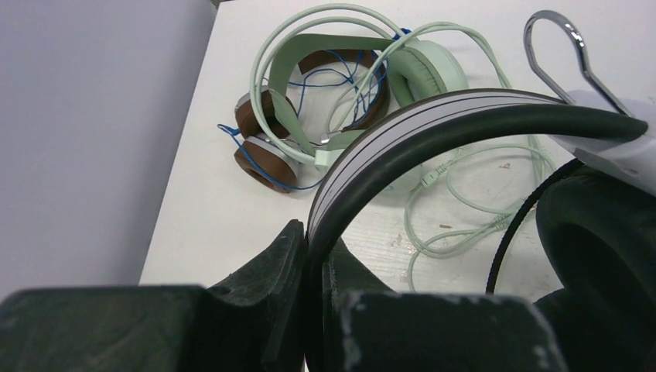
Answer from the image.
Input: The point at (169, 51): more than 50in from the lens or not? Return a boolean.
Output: false
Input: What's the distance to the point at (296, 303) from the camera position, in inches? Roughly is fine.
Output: I'd estimate 3in.
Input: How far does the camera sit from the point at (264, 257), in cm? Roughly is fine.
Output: The depth is 10cm.
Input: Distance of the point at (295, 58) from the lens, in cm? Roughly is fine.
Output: It's roughly 39cm from the lens.
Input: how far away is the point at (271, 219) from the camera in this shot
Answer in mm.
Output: Close to 429mm.
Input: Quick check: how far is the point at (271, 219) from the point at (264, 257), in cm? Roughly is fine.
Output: That's roughly 33cm.
